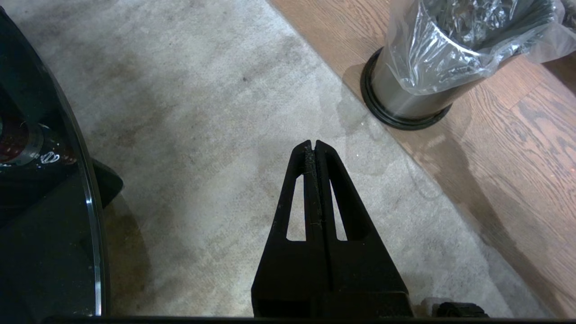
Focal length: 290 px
Is it more than 46 centimetres from the camera to the surface at x=316, y=56? Answer yes or no.
=> Yes.
How long would a straight line from the surface at x=54, y=168 to the surface at x=557, y=210 be?
=> About 96.2 centimetres.
camera to the surface at x=299, y=41 distance pls
=> The surface at x=299, y=41 sits about 77.7 centimetres away.
Could you estimate how far the surface at x=557, y=210 is from the camera?
=> Maybe 69.3 centimetres.
The surface at x=18, y=301 — depth?
=> Around 24.1 centimetres.
Depth reading at the surface at x=461, y=274?
=> 66.6 centimetres.
What's farther from the viewpoint: the surface at x=136, y=154 or the surface at x=54, y=168?
=> Farther: the surface at x=136, y=154
Q: distance between the surface at x=18, y=301 and the surface at x=316, y=56?
=> Close to 73.0 centimetres.
